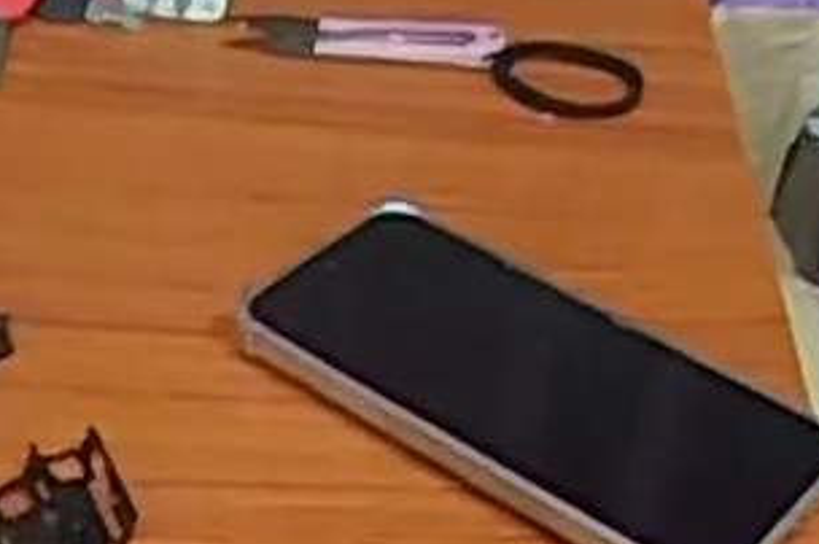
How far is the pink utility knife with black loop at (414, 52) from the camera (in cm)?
66.5
